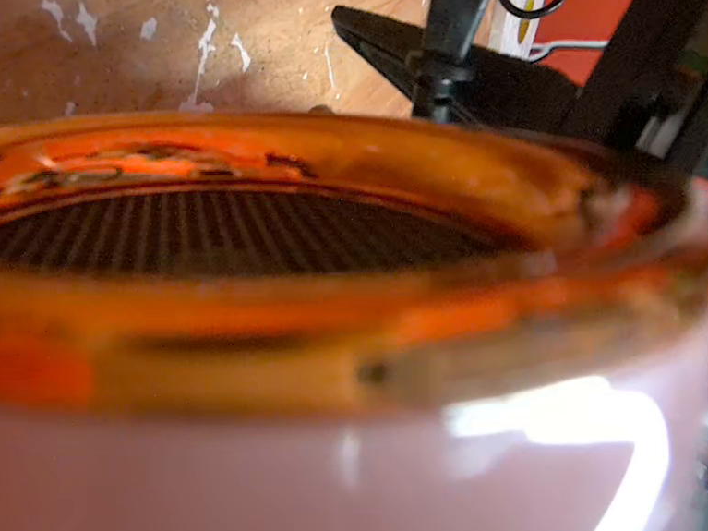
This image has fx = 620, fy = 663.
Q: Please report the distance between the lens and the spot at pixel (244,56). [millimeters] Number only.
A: 198
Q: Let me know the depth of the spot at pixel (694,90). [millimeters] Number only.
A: 156
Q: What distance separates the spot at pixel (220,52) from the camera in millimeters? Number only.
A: 186
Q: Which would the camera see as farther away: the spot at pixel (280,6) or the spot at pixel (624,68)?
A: spot at pixel (280,6)
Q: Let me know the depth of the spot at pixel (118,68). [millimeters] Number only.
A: 149
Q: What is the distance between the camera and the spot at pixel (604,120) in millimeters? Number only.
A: 158
